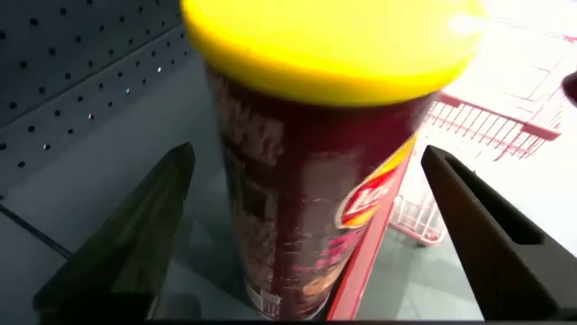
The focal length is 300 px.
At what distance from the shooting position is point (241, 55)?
56mm

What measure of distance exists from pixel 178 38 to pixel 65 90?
15.0 cm

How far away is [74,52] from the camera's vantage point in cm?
26.9

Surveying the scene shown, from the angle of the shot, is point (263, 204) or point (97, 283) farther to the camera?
point (263, 204)

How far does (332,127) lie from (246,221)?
0.190 feet

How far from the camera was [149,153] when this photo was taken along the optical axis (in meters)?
0.31

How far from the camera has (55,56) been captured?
257 millimetres

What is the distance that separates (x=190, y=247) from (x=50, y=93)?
19.0 centimetres

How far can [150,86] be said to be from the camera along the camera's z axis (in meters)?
0.36

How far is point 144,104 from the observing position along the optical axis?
35.6 centimetres

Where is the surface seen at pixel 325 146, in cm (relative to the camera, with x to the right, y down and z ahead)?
(0.8, -0.5, 6.7)

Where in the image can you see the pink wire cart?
(492, 126)

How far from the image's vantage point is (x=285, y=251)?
10.9 cm

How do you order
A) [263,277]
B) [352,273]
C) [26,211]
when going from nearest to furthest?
[263,277] → [352,273] → [26,211]

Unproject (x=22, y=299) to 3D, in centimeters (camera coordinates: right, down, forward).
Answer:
(-20.0, 9.7, 21.9)

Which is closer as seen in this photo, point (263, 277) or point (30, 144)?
point (263, 277)

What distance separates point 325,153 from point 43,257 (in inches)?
11.04

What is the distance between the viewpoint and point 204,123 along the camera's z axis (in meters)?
0.34
